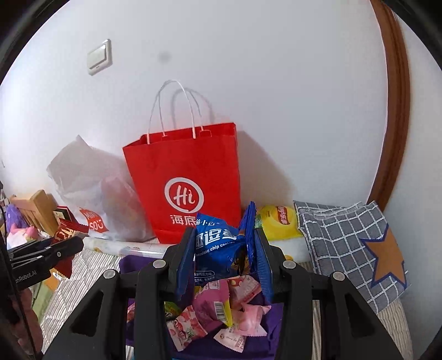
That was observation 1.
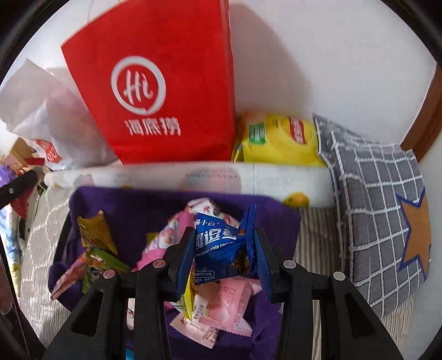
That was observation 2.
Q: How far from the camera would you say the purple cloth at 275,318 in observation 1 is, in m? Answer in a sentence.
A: The camera is 0.206 m from the purple cloth at 275,318 in observation 1.
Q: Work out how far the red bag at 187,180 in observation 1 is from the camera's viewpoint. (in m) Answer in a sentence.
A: That's 0.315 m.
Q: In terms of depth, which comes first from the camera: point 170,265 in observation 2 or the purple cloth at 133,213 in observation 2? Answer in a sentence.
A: Point 170,265 in observation 2 is closer to the camera.
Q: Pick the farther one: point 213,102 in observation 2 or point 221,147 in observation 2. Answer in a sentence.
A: Point 221,147 in observation 2, it's more distant.
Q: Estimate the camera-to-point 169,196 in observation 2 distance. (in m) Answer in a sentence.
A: The depth is 0.215 m.
